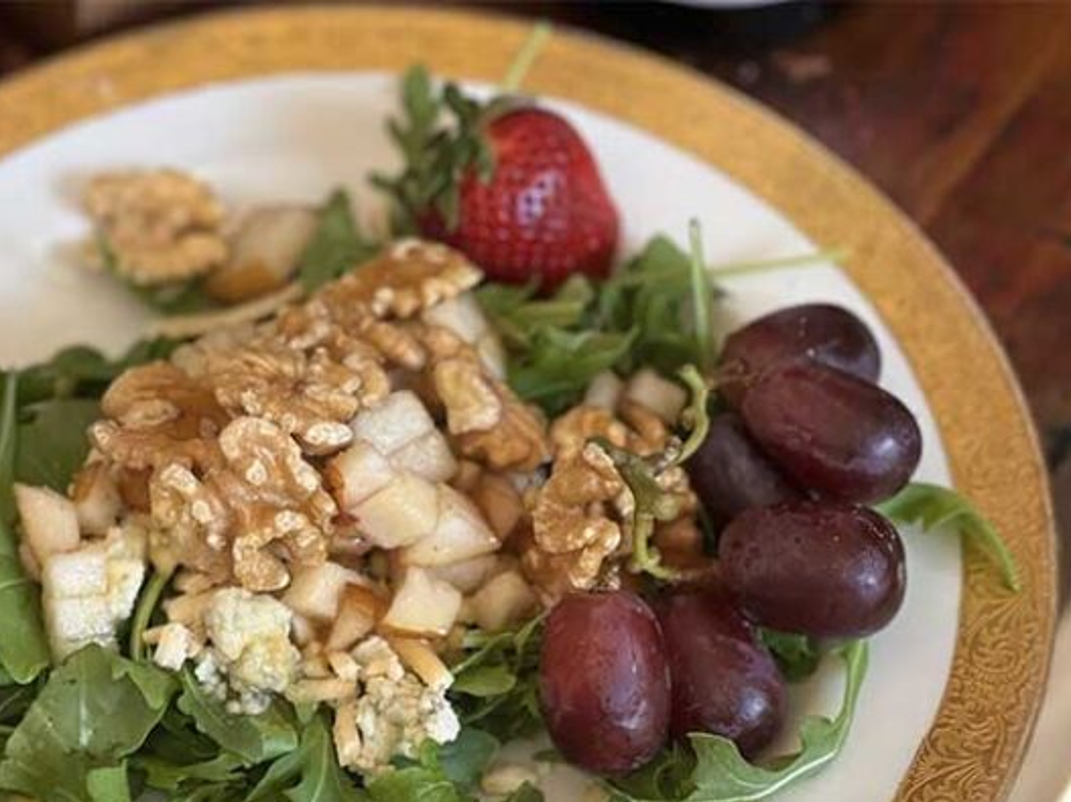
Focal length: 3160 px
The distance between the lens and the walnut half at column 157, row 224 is 56.5 centimeters.
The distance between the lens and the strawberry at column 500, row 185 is 54.6 centimeters.
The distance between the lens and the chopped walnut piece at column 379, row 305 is 52.1 centimeters.
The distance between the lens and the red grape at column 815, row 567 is 48.8 centimeters.
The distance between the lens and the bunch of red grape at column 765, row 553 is 49.1 centimeters.
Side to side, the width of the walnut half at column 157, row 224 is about 2.1 centimeters.
